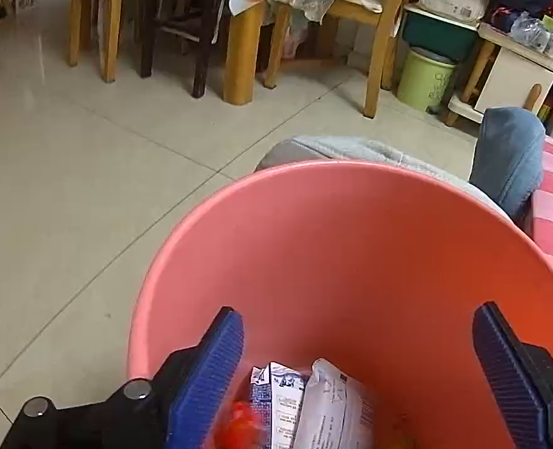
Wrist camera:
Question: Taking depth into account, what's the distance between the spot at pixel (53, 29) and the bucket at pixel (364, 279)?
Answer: Roughly 253.7 centimetres.

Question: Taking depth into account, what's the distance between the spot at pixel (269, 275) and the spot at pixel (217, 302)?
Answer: Roughly 4.7 centimetres.

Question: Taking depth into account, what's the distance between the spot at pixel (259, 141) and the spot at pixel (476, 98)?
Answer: Roughly 87.9 centimetres.

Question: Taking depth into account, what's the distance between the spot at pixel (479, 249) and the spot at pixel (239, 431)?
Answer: Roughly 21.3 centimetres.

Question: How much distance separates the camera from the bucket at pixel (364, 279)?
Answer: Roughly 26.4 centimetres.

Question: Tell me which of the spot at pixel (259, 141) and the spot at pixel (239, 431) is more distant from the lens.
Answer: The spot at pixel (259, 141).

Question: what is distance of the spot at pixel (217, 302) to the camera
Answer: Roughly 21.0 centimetres.

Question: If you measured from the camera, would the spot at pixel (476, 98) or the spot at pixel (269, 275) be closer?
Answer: The spot at pixel (269, 275).

